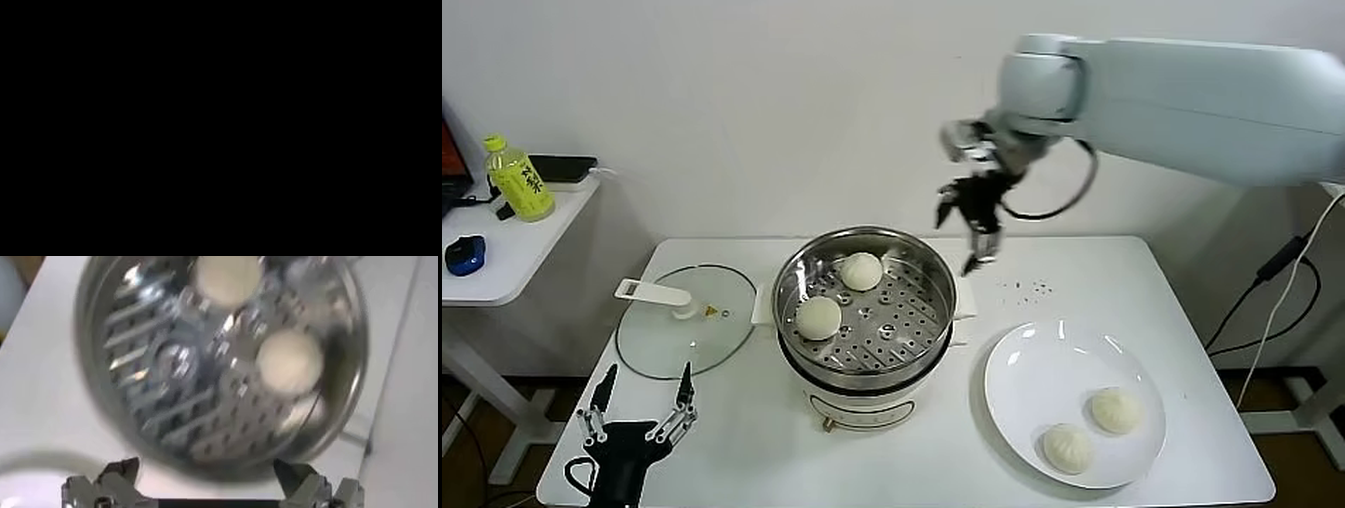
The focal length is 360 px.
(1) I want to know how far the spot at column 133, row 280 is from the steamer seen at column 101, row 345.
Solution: around 82mm
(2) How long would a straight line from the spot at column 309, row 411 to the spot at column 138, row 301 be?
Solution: around 233mm
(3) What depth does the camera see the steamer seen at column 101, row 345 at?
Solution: around 372mm
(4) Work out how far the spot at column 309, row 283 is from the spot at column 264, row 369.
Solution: around 123mm
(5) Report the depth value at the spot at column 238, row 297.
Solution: around 397mm
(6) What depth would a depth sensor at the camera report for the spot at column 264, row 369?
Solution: around 398mm
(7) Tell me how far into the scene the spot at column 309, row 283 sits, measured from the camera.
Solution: around 431mm
